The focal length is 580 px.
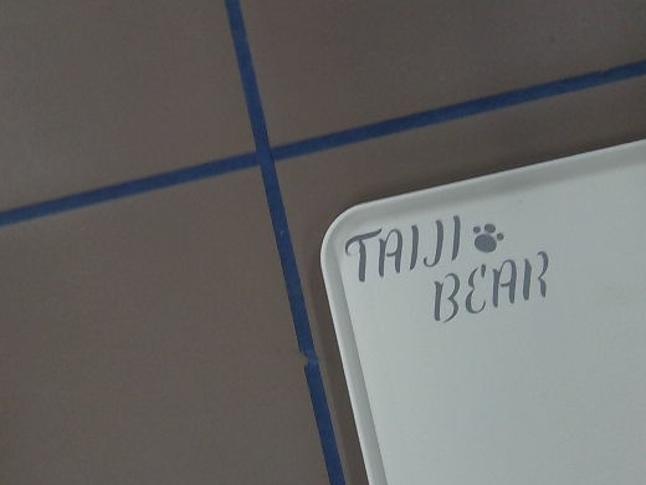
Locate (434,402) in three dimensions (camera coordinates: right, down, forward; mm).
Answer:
(72, 104, 371)

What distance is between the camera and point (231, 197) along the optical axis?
39.0cm

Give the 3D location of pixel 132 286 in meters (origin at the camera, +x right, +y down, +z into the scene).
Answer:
(-0.127, 0.030, 0.388)

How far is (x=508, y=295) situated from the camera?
375 mm

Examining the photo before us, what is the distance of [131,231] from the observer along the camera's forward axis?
0.391m

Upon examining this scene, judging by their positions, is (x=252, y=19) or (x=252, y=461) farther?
(x=252, y=19)

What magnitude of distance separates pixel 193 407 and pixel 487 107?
27.9 cm

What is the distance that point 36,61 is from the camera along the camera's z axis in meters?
0.404

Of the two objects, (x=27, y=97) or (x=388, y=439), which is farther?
(x=27, y=97)

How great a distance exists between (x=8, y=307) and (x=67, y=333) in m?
0.044

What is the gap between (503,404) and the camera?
1.211ft

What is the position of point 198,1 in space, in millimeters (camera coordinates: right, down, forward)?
(-85, -164, 403)

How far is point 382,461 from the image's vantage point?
368mm

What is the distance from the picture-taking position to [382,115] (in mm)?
391

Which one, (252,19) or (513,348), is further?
(252,19)

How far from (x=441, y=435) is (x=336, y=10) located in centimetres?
29.2

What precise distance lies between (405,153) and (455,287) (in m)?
0.095

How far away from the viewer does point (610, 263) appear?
0.374 metres

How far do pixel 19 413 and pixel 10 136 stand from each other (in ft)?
0.611

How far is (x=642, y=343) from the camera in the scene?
36.9cm
